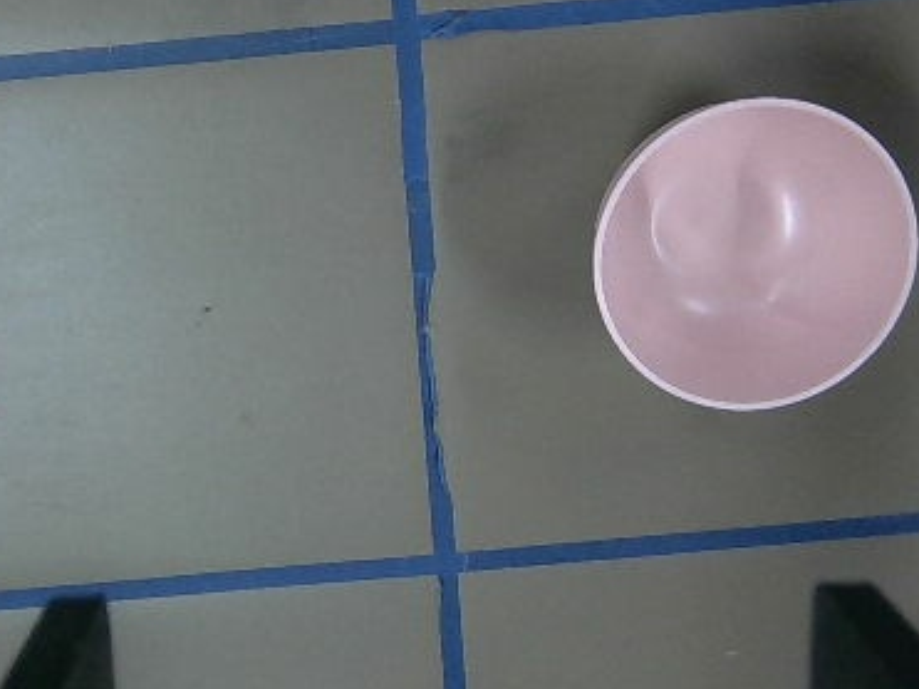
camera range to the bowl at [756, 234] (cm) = 47
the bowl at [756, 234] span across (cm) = 12
